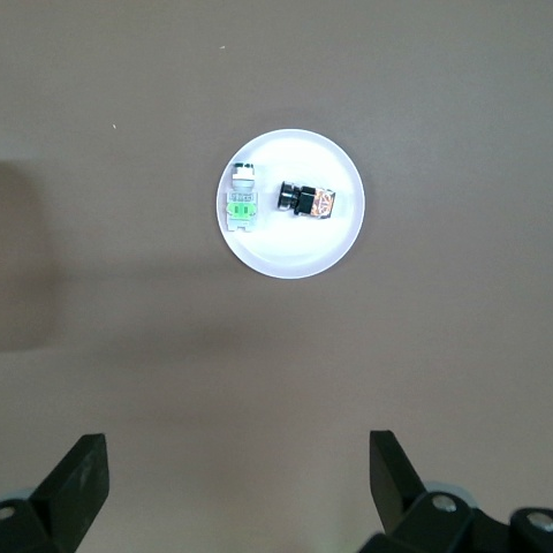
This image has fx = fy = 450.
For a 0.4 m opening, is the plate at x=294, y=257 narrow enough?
yes

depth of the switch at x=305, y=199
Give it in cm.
That's 55.1 cm.

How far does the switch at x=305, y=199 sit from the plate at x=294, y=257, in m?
Around 0.077 m, point to point.

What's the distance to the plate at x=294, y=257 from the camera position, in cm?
That's 58.3 cm.

